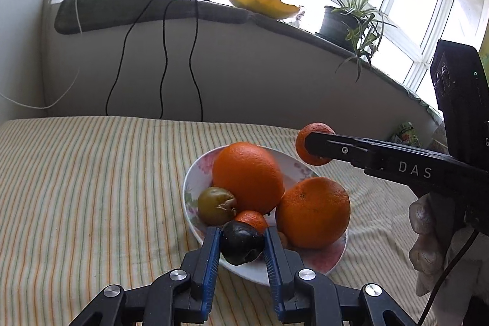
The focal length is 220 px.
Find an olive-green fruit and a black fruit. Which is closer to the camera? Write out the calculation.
Olive-green fruit: at (216, 205), depth ≈ 17.4 cm
Black fruit: at (241, 243), depth ≈ 11.2 cm
Comparison: 11.2 < 17.4
Closer to the camera: black fruit
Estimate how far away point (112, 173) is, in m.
0.219
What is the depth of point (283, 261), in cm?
8.8
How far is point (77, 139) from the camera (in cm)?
23.7
